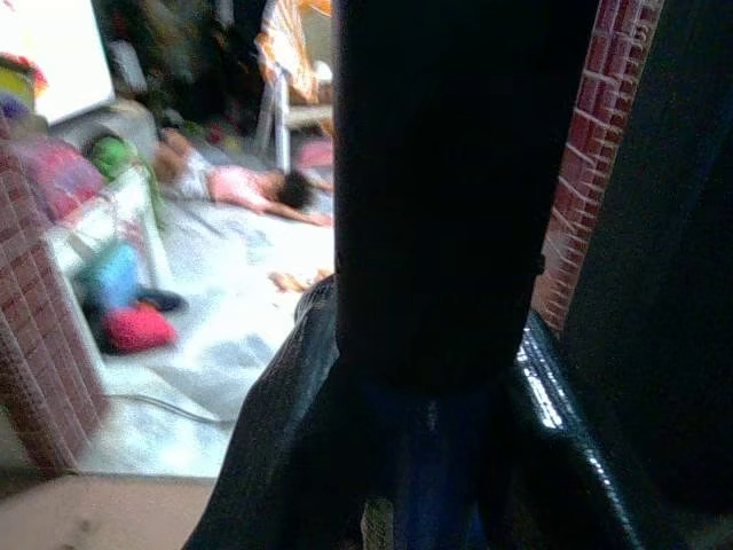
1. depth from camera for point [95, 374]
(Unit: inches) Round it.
approx. 39 inches
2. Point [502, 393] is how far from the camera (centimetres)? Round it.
approx. 6 centimetres
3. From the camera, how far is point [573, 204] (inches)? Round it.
approx. 26 inches
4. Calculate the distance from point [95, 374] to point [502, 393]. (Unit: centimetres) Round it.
approx. 113 centimetres
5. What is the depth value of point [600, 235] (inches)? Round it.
approx. 25 inches
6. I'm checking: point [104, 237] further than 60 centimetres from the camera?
yes
